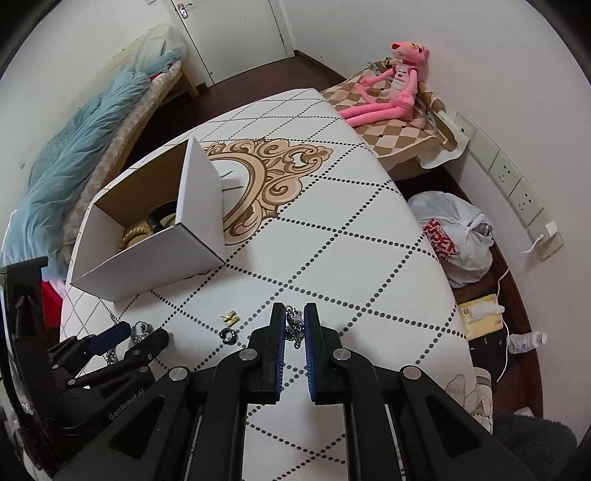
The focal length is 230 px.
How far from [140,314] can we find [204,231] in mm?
128

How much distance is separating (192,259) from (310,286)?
0.100 meters

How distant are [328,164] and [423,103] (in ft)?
1.918

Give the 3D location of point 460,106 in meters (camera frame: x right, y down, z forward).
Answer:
(0.450, -0.392, 0.393)

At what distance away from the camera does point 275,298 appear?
17.5 centimetres

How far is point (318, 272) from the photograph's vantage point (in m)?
0.176

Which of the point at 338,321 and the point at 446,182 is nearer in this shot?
the point at 338,321

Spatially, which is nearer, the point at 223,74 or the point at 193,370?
the point at 193,370

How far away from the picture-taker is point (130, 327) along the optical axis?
0.185m

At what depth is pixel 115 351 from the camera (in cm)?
18.5

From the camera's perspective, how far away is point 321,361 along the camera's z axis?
74mm

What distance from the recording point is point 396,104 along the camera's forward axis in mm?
541

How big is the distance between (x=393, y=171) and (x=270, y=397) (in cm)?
62.0

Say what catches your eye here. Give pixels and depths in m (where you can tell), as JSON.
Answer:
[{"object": "thin silver chain", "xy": [294, 321]}, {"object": "worktop", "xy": [369, 259], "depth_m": 0.170}]

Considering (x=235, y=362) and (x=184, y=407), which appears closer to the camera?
(x=184, y=407)

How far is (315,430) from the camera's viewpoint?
0.122 m

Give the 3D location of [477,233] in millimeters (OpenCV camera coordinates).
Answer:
(437, -43, 410)

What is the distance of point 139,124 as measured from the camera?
74.9 centimetres
